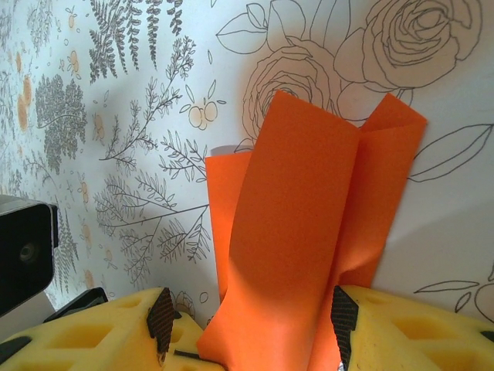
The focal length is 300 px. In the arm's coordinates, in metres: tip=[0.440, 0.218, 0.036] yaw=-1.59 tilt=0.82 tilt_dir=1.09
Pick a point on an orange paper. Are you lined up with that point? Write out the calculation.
Orange paper: pixel (391, 131)
Going straight down, the gripper lands at: (253, 300)
Error right in the image ≈ 0.033 m
Error up in the image ≈ 0.051 m
Image right, in the arm's axes = (cos(yaw), sin(yaw)) = (cos(-1.59), sin(-1.59)) = (-0.019, -1.000)
Image up, in the arm's axes = (-sin(yaw), cos(yaw)) = (1.000, -0.019)
Move = error right × image right + error up × image up = 0.033 × (-0.019, -1.000) + 0.051 × (1.000, -0.019) = (0.050, -0.034) m
Goal = tip + move = (0.440, 0.218) + (0.050, -0.034) = (0.490, 0.184) m
Distance to move = √(0.050² + (-0.034)²) = 0.060 m
Lined up (within 0.02 m)? 0.060 ≥ 0.02, so no
